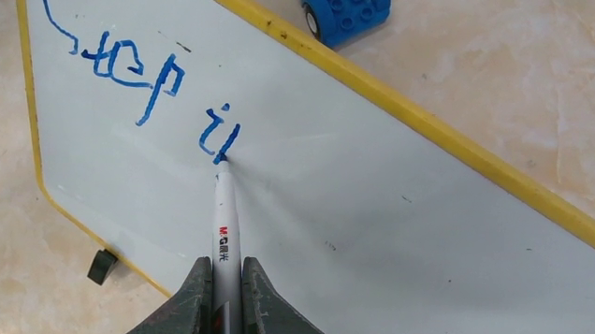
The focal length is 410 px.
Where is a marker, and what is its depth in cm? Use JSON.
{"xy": [226, 259], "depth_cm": 13.4}
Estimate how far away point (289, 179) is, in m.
0.170
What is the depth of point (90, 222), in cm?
29.1
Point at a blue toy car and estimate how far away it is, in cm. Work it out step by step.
Pixel: (345, 7)
Opposite edges: (305, 14), (387, 14)
Size in pixels = 387 - 305 = 82 px
Real size ≈ 6.0 cm
Distance from the camera = focal length × real size / size in pixels = 410 × 6.0 / 82 = 30.0 cm
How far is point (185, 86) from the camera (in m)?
0.170
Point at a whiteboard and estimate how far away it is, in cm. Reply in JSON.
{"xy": [414, 259], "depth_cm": 15.9}
